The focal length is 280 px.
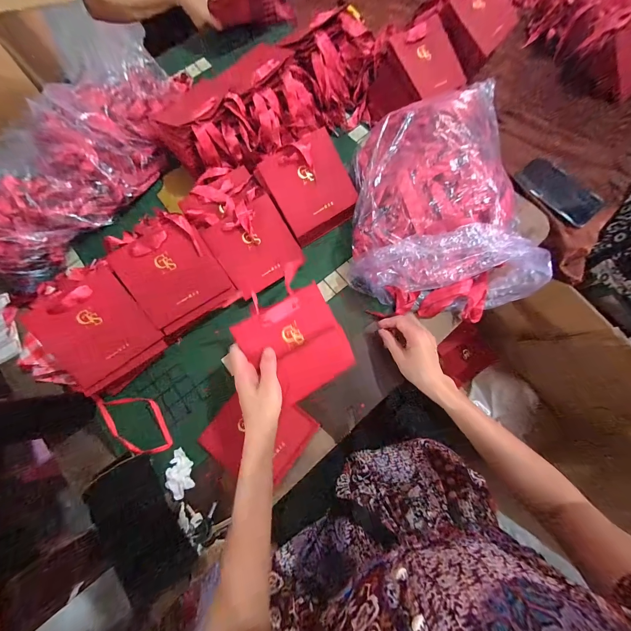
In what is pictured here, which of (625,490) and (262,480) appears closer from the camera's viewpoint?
(262,480)

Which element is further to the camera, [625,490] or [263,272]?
[625,490]

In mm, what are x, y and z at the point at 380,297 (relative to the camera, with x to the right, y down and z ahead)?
(122, -34, 516)

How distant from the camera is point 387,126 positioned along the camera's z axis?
0.493m

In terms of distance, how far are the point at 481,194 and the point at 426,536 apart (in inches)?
18.56

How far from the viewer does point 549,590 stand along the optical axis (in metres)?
0.231

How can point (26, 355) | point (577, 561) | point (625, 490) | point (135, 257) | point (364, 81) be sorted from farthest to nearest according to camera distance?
point (625, 490) → point (364, 81) → point (26, 355) → point (135, 257) → point (577, 561)

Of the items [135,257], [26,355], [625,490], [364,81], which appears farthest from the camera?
[625,490]

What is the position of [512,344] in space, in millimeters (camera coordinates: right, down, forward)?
(615, 90, 862)

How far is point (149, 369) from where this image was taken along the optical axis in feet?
1.603

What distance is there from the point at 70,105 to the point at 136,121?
111 millimetres

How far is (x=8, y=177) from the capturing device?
1.626 feet

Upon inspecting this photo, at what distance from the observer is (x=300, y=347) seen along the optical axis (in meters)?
0.401

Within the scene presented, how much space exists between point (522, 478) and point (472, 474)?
15.4 cm

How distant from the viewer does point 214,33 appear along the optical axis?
687 mm

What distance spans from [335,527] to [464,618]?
0.236m

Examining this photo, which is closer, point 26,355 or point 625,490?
point 26,355

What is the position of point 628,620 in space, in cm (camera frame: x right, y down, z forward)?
(22.6, 21.9, 19.9)

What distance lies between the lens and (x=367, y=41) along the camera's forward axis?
0.555m

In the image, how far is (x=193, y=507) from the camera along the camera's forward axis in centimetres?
44.8

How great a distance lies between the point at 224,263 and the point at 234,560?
41.3 centimetres

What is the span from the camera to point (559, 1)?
636 millimetres

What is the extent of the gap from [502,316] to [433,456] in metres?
0.564
